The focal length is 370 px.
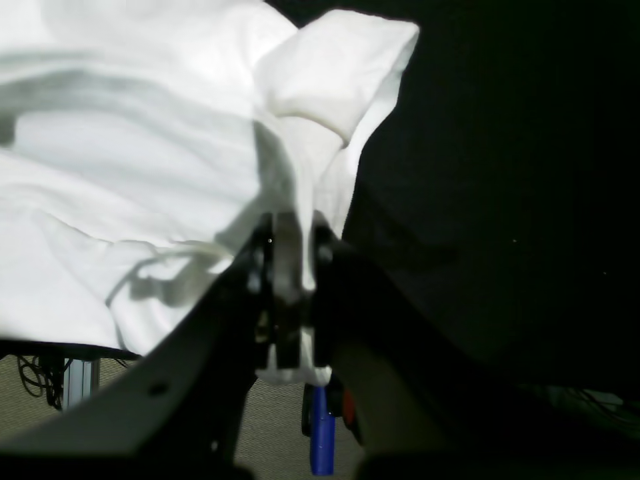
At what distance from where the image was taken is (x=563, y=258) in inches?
11.53

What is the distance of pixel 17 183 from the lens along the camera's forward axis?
6.09 inches

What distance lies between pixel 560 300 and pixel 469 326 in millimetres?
82

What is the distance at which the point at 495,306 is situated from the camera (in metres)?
0.281

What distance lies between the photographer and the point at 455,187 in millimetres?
261

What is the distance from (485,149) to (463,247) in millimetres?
70

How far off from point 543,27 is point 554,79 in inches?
1.43

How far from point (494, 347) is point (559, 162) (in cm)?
14.7

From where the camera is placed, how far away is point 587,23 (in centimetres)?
27.5

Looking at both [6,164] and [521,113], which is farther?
[521,113]

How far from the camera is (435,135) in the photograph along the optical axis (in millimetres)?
253

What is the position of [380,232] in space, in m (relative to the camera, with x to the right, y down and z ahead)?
(0.040, -0.005, 0.248)

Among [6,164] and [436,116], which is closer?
[6,164]

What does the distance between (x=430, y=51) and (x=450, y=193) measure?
0.095 meters

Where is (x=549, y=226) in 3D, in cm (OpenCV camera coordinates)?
(17.2, -1.0, 28.6)

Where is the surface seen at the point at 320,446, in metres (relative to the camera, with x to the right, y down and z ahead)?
(0.000, 0.167, 0.295)

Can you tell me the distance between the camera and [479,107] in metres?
0.259

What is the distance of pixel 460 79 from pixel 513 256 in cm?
13.3

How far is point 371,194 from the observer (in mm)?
243

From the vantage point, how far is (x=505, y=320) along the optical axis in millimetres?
285
